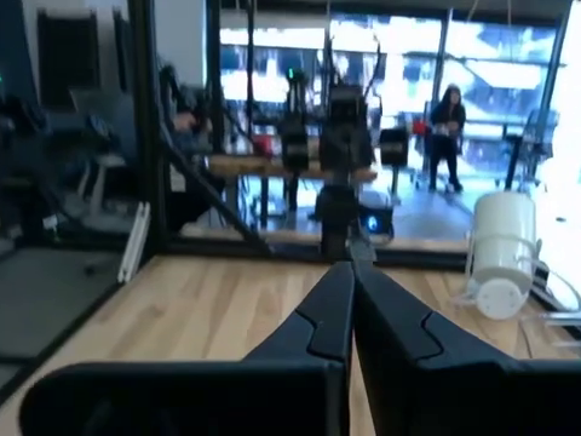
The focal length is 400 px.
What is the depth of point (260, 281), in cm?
71.7
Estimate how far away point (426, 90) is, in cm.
431.6
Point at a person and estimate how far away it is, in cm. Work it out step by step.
Pixel: (452, 115)
Opposite edges: (431, 136), (462, 137)
Apparent size = √((462 - 431)² + (137 - 136)²) = 31 px
True size ≈ 33.0 cm
Distance from the camera = focal length × true size / apparent size = 400 × 33.0 / 31 = 425.8 cm
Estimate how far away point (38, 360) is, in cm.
48.1
